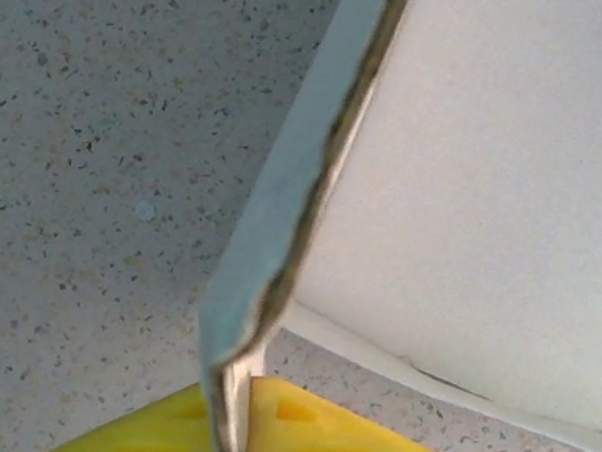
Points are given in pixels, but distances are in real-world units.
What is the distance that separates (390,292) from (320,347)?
31mm

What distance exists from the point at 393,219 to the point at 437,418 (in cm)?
6.9

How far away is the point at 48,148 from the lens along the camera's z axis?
219 millimetres

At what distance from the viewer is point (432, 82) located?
225 mm

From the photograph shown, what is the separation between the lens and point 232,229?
221mm

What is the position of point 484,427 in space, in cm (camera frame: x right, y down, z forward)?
(6.2, 6.8, 22.0)

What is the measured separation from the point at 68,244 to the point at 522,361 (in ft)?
0.538

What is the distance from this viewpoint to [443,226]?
0.729 ft

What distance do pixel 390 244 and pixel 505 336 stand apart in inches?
1.95

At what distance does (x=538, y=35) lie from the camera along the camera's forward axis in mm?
228

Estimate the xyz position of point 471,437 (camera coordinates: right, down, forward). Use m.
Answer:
(0.058, 0.072, 0.219)

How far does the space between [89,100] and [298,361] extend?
12.3 centimetres

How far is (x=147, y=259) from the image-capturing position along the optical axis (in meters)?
0.218

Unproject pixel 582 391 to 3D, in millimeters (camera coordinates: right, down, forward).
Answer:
(94, 56, 221)

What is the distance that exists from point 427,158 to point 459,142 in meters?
0.013

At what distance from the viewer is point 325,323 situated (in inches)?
8.49

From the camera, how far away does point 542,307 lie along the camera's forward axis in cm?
22.2

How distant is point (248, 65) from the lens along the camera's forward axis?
8.93 inches
